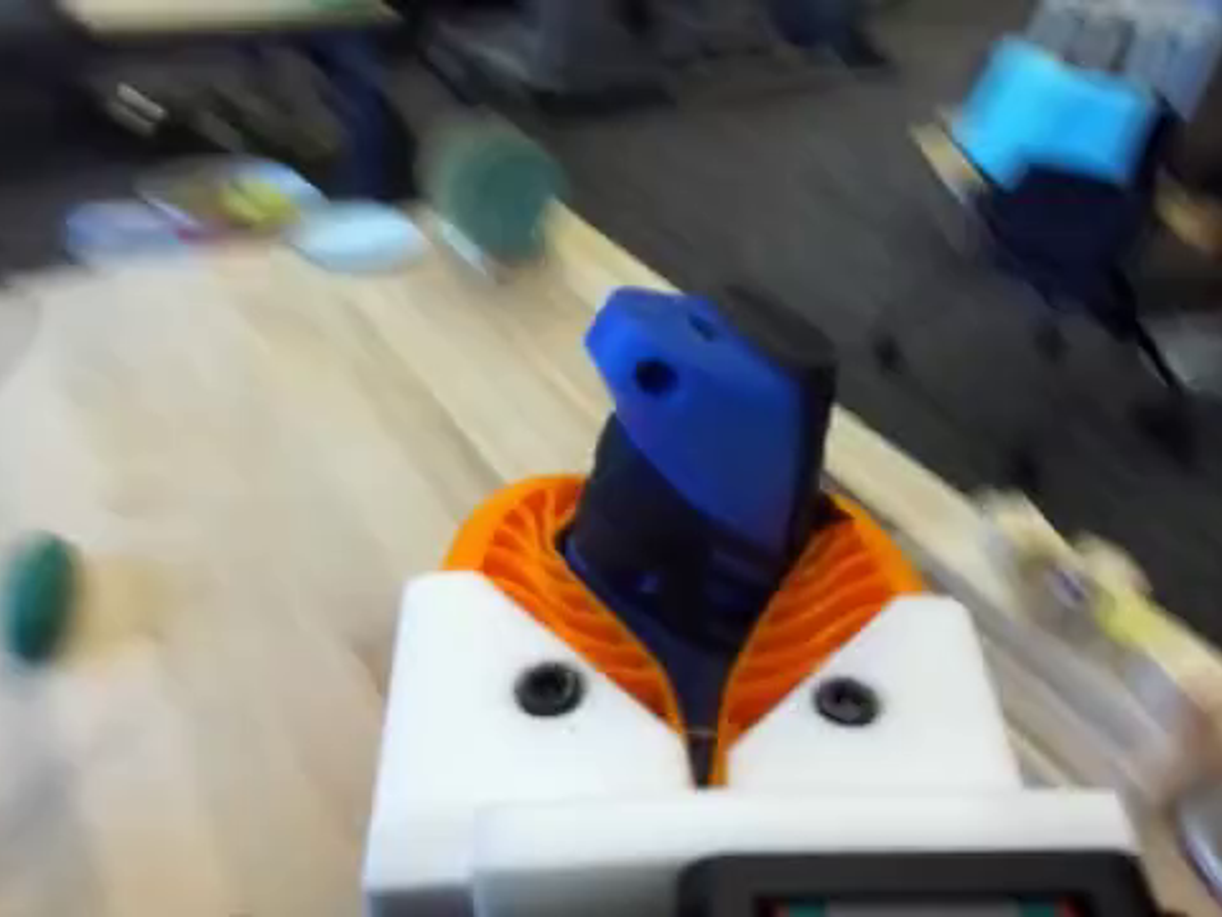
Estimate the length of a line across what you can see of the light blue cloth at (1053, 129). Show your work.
True size: about 36.7 cm
Endpoints: (970, 96), (1136, 162)
Apparent size = sqrt((1136 - 970)^2 + (162 - 96)^2) = 179 px
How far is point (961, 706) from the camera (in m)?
0.123
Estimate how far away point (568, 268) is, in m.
0.913
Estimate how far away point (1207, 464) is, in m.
2.213
